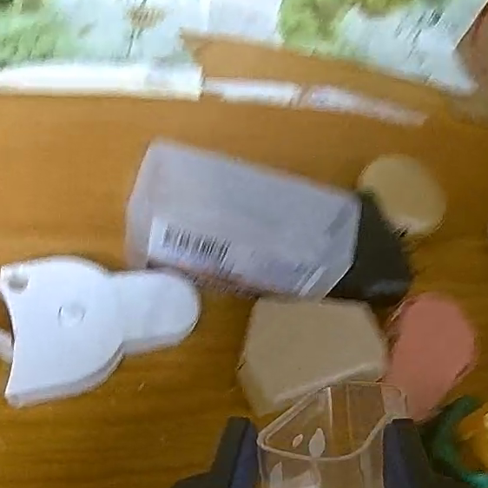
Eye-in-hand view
the frosted barcode box near (236, 225) z-depth - 19.4 cm.
true length of the frosted barcode box near (236, 225) - 8.7 cm.
